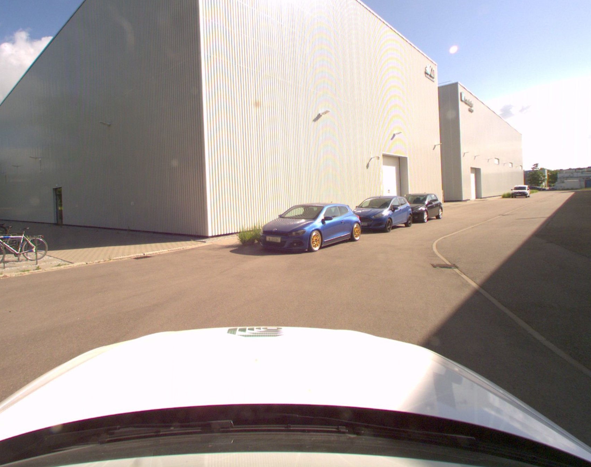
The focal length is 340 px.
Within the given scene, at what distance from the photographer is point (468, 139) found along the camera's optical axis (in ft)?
150

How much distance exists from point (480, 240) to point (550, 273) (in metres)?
4.87

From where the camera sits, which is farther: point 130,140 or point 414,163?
point 414,163

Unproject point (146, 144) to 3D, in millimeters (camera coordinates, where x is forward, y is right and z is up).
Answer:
(15102, -7199, 4177)

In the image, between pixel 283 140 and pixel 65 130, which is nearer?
pixel 283 140

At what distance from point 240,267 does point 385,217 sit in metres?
8.41

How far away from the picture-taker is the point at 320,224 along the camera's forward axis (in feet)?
34.5

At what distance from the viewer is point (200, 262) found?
27.4ft

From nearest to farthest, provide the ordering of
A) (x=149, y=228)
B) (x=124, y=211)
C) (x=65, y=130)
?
(x=149, y=228)
(x=124, y=211)
(x=65, y=130)

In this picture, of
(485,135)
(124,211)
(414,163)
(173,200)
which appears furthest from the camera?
(485,135)

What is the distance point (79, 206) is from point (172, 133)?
12203 mm

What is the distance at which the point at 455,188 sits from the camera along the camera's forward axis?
145 ft

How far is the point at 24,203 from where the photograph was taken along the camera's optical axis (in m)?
30.4

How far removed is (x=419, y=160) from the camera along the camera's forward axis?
31.4 metres

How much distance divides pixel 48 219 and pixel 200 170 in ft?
69.2

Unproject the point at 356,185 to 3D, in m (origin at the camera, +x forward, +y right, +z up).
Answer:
(22.27, 3.76, 3.11)

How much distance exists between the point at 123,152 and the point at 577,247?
58.9 ft

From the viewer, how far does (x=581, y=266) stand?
7.15 m

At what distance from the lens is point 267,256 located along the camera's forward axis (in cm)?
905

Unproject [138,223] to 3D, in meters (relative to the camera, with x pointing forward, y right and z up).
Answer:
(16.15, -7.99, 0.49)

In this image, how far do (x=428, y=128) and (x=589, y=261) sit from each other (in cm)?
2868

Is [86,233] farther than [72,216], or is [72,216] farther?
[72,216]

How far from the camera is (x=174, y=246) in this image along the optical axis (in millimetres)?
11363
